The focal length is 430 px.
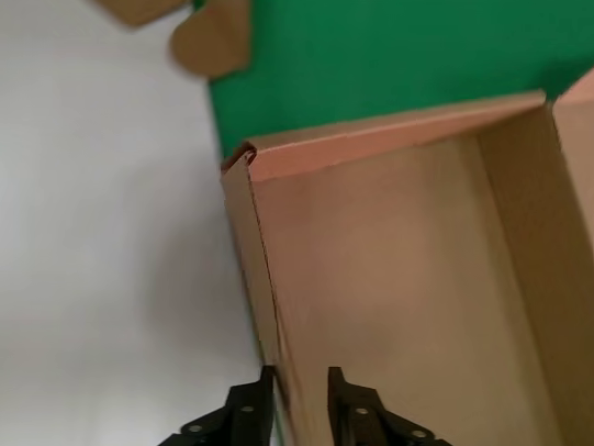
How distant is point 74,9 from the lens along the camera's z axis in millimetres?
238

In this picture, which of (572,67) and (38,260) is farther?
(572,67)

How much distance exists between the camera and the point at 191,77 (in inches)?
9.71

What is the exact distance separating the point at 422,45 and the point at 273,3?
0.097m

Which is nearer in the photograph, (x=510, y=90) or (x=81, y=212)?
(x=81, y=212)

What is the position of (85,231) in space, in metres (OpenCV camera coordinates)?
(-0.115, 0.005, 0.229)

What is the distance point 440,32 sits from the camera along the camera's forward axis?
0.912ft

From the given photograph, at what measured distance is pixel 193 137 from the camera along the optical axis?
244mm

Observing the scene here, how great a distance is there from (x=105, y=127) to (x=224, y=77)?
0.243ft

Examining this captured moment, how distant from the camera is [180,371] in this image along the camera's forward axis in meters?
0.231

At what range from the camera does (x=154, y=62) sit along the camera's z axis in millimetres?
243

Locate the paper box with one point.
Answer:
(407,283)

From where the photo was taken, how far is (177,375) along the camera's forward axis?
0.756 ft

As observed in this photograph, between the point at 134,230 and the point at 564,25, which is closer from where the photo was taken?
the point at 134,230

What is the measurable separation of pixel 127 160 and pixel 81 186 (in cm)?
2.8

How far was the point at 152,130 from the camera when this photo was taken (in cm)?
24.0

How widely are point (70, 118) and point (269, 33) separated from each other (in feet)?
0.413

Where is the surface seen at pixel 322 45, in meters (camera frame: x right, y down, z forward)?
(0.015, -0.109, 0.264)
